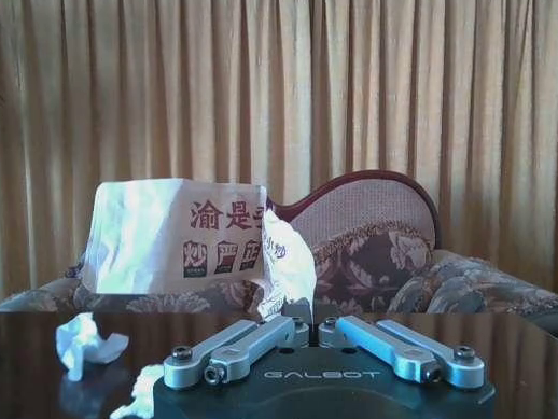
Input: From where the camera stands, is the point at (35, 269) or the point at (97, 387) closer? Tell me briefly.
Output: The point at (97, 387) is closer.
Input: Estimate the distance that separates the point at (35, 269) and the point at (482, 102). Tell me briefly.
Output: Somewhere around 2.82 metres.
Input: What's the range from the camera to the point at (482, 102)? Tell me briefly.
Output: That's 2.45 metres.
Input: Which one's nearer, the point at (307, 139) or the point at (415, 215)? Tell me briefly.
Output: Should be the point at (415, 215).
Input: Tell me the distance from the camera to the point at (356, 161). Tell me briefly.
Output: 2.49 metres from the camera.
